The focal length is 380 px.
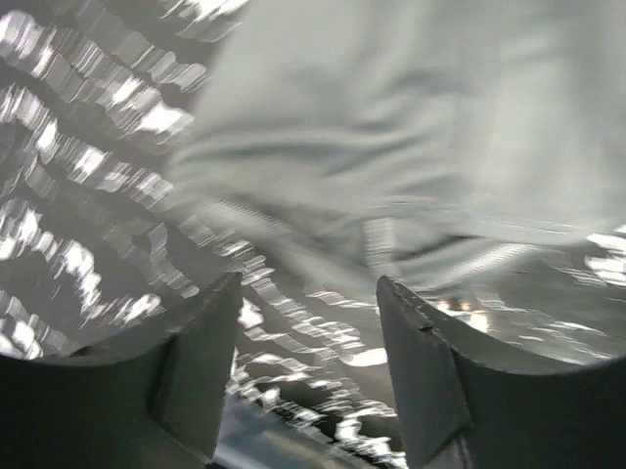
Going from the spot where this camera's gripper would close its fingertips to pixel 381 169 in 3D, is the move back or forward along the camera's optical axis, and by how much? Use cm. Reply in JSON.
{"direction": "forward", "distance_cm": 13.6}

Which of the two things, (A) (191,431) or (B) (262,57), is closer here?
(A) (191,431)

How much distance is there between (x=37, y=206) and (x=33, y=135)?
6.0 cm

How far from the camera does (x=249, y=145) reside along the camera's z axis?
291 millimetres

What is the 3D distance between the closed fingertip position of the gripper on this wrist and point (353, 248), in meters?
0.16

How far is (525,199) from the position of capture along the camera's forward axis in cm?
27.9

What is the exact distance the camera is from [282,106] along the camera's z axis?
0.28 meters

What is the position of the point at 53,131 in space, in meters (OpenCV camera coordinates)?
(-0.212, -0.087, 0.306)

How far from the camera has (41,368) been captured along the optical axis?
4.3 centimetres

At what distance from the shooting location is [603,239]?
11.03 inches

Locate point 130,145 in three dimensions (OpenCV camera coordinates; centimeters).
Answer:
(-14.7, -7.4, 30.2)

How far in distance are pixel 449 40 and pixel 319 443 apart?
0.35 metres

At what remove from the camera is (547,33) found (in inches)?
9.84

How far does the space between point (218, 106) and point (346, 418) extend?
290mm

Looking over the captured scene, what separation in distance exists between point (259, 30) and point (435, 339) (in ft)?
0.85

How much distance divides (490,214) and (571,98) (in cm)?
9.4

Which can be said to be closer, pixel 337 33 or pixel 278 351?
pixel 337 33

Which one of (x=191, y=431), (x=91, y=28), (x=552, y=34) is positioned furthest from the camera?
(x=91, y=28)

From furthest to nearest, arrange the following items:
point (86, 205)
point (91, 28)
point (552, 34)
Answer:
point (86, 205)
point (91, 28)
point (552, 34)

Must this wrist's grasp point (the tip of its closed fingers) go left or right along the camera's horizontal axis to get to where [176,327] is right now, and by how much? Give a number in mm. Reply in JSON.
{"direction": "left", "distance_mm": 31}

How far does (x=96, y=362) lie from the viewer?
65 mm

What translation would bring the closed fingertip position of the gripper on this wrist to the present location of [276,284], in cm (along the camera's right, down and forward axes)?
(-3.0, 2.0, 17.0)

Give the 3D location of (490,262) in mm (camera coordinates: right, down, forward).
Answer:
(136, 19, 294)

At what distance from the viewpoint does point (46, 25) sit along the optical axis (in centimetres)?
28.5

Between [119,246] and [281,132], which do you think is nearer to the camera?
[281,132]

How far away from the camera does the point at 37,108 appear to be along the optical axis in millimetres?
303

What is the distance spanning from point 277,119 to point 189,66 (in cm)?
7.6
